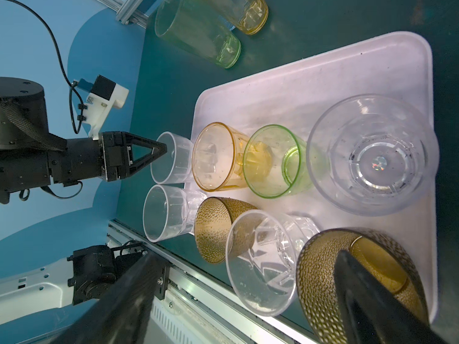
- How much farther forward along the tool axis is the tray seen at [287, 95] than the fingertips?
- It's 24.7 cm.
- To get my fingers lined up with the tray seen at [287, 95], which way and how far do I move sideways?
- For the tray seen at [287, 95]: 7.2 cm to the right.
